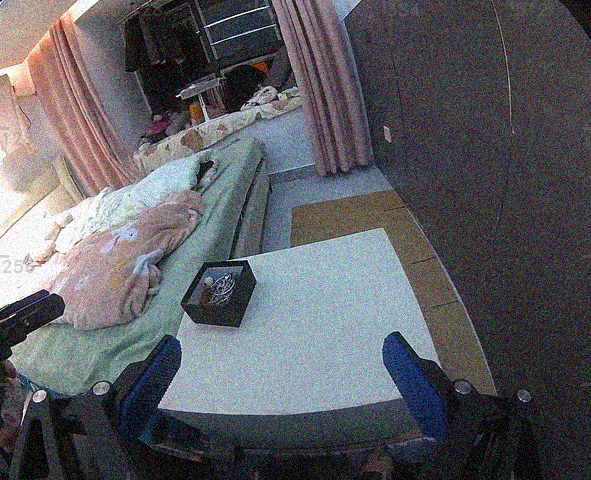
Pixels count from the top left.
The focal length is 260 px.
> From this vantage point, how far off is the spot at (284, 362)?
35.3 centimetres
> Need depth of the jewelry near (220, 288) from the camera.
48.2 centimetres
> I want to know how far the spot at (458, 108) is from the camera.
59.1 centimetres
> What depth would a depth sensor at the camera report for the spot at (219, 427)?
35.7 centimetres
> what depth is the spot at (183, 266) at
63.7 centimetres
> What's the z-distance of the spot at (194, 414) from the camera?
30.9 centimetres
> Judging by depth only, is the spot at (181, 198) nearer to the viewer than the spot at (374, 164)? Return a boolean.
True
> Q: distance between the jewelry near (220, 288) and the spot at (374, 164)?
181.1 centimetres
